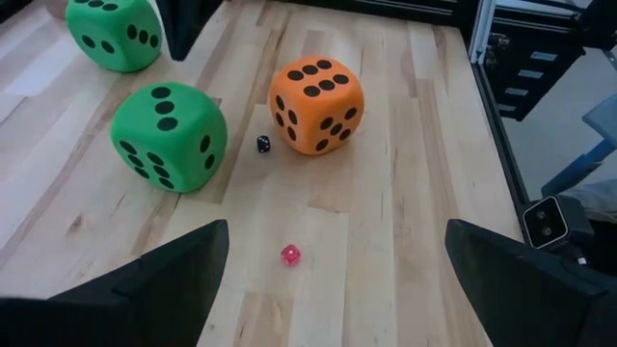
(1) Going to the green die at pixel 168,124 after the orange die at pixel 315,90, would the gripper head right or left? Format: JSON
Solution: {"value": "left"}
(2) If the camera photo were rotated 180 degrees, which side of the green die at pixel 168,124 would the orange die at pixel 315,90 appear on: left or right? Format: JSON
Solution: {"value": "left"}
